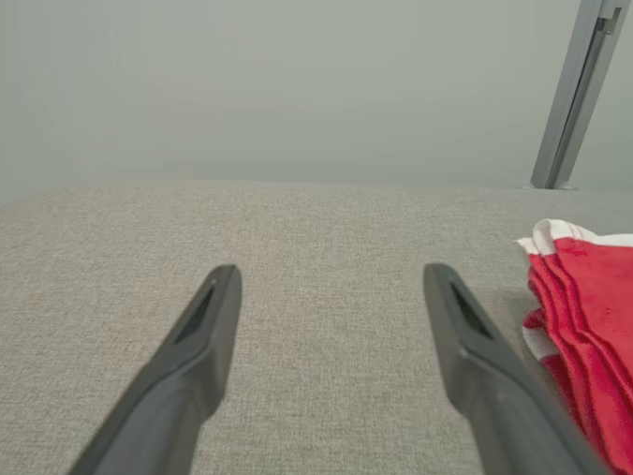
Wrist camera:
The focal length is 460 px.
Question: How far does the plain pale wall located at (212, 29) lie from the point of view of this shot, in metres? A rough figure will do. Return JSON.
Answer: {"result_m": 0.67}

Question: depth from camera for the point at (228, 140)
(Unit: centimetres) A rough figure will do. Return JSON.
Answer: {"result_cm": 75}

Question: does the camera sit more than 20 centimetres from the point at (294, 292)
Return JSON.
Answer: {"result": true}

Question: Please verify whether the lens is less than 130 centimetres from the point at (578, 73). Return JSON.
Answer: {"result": true}

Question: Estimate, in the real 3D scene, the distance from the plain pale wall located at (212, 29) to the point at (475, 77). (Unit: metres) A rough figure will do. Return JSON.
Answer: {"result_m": 0.39}

